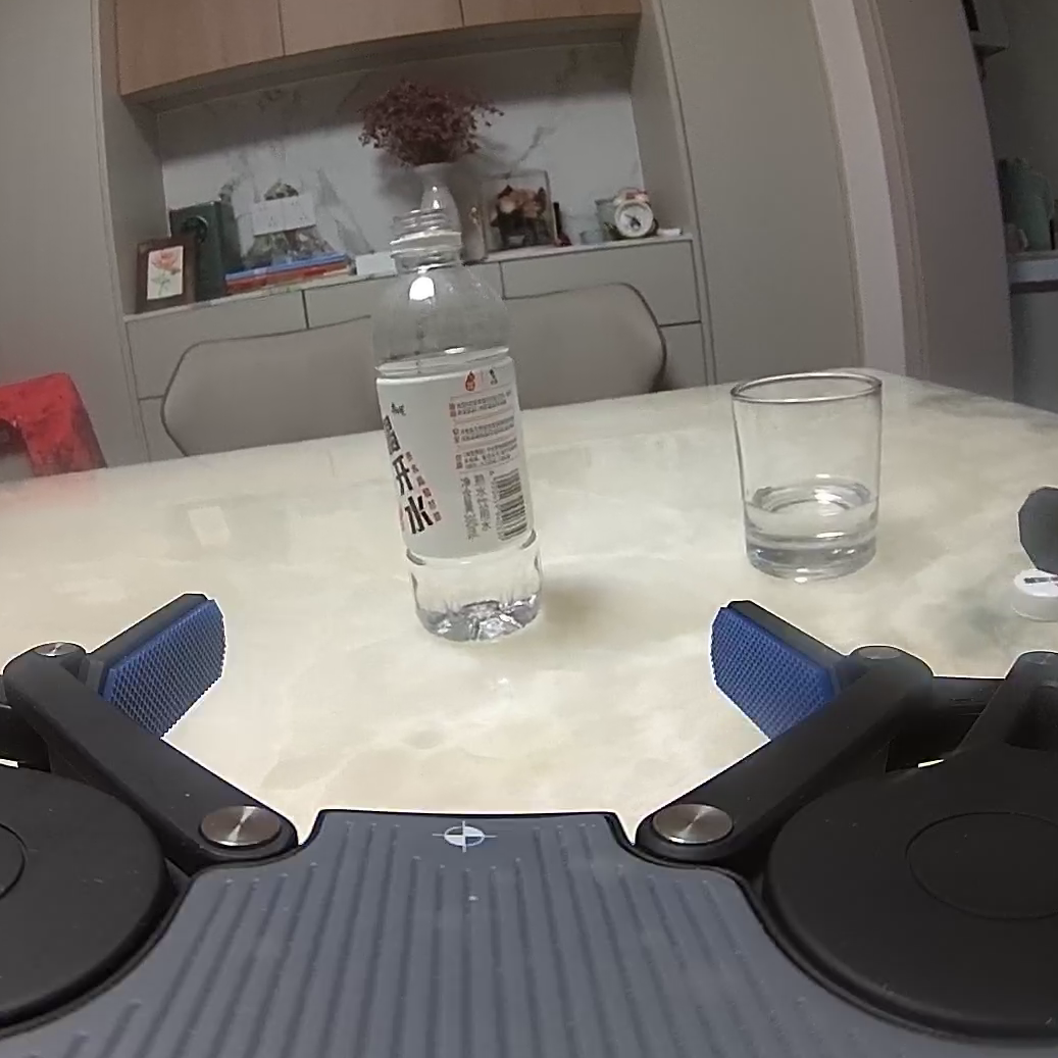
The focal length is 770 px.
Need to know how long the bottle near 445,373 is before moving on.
about 17.7 centimetres
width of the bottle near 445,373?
about 5.4 centimetres
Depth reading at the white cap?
about 22.8 centimetres
